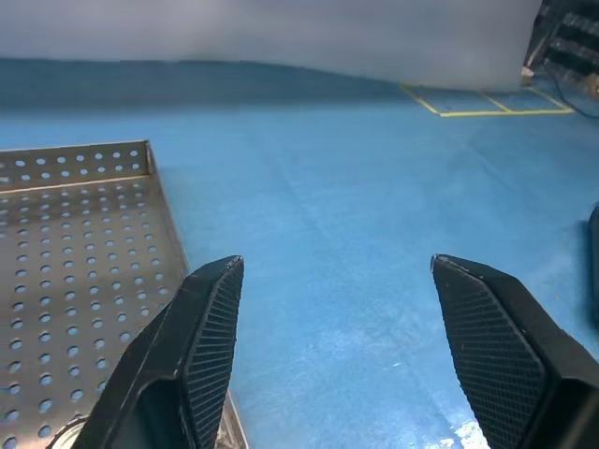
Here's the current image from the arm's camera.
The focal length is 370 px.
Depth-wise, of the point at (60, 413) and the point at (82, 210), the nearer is the point at (60, 413).
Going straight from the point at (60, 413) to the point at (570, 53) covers 1.35 metres.
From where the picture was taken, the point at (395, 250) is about 0.39 metres away.
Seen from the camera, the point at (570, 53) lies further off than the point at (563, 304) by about 0.66 metres.
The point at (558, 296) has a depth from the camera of 0.37 metres.
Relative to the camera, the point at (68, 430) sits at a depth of 0.21 metres.
